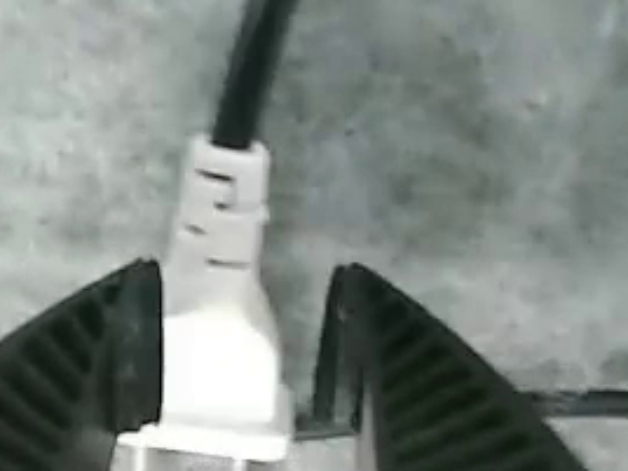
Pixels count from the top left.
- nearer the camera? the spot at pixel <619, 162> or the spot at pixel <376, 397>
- the spot at pixel <376, 397>
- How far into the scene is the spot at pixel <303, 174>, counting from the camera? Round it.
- ~13 centimeters
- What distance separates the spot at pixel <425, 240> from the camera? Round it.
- ~13 centimeters
